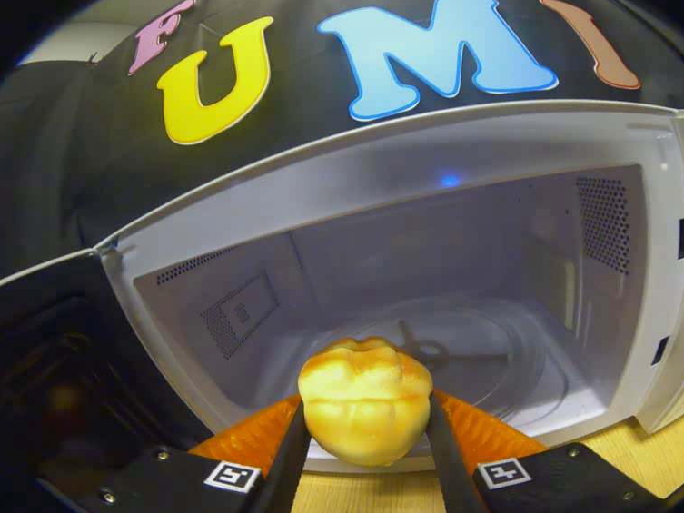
Taking 260 millimetres as the threshold, is the yellow bun at (363, 410) beyond it from the camera? Answer yes or no. no
Relative to pixel (396, 186), how far back does pixel (182, 391) sit (millimetres)? Leave out the unit. 55
What is the distance between the yellow bun at (363, 410) and pixel (479, 280), measured point to point (millimetres)? Leave out the unit. 297
camera to pixel (585, 412) distance pls
I need it in millimetres. Leave out the unit. 116
depth check: pixel (231, 123) beyond pixel (479, 280)? Answer yes or no. yes
What is the true 3D distance from pixel (396, 186) to pixel (351, 397) (millimetres)? Leave out the unit. 96
Now find how far pixel (272, 425) is from pixel (585, 412). I need it in millimetres. Leave out the unit. 189
